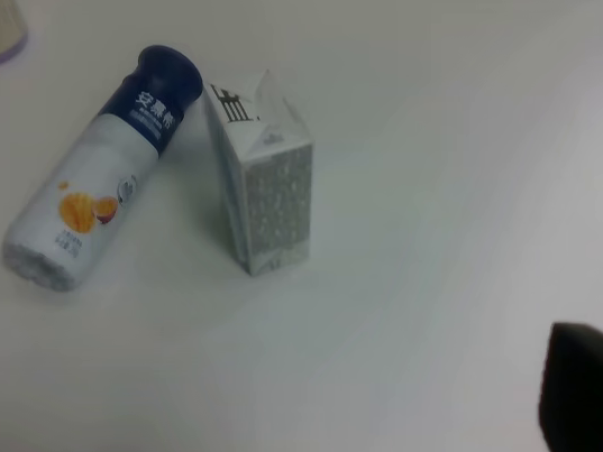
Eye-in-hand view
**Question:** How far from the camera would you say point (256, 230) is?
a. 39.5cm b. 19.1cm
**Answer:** a

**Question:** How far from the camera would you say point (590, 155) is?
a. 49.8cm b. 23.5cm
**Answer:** a

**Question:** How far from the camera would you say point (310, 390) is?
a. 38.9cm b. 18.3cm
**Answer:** a

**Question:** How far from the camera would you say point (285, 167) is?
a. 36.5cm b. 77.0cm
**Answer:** a

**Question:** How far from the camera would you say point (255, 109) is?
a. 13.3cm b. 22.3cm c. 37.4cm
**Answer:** c

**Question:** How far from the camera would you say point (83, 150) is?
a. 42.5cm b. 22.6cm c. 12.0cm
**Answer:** a

